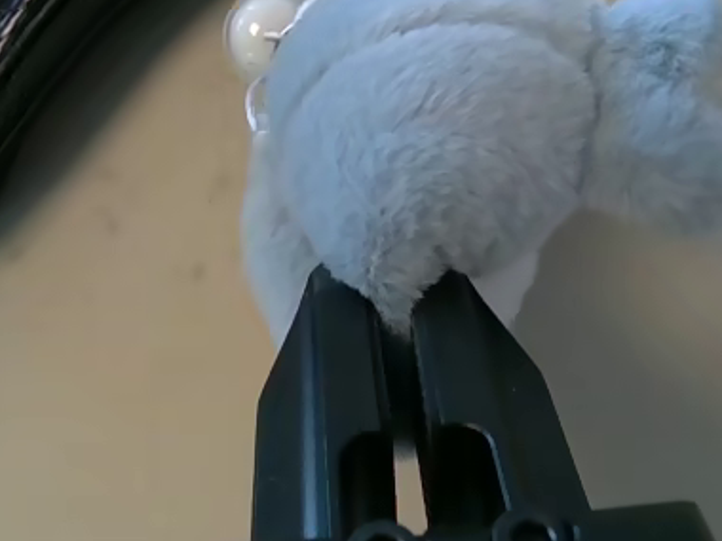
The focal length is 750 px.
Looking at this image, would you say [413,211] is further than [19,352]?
No

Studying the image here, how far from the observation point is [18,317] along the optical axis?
0.742ft

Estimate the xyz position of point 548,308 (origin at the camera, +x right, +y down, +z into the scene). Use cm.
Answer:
(4.6, 0.9, 18.5)

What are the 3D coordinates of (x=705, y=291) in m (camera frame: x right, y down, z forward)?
(0.082, 0.005, 0.175)

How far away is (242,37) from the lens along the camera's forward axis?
0.198m

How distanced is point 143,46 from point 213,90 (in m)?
0.027

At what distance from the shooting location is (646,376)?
17.9 centimetres

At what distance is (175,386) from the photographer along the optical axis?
0.701ft

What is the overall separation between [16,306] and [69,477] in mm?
53

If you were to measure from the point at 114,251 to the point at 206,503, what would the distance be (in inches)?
2.98

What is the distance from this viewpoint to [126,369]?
8.55 inches

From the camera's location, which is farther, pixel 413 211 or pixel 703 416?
pixel 703 416

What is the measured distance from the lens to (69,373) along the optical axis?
222 millimetres

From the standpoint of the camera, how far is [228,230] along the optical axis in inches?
8.27

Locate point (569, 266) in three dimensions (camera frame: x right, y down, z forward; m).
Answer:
(0.051, -0.001, 0.184)

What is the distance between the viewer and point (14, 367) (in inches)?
8.97

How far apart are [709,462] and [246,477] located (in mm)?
119

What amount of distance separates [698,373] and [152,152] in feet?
0.508

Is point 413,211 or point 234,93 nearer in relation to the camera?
point 413,211

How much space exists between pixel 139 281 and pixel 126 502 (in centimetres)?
6.3

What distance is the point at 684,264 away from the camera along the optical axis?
17.6 centimetres
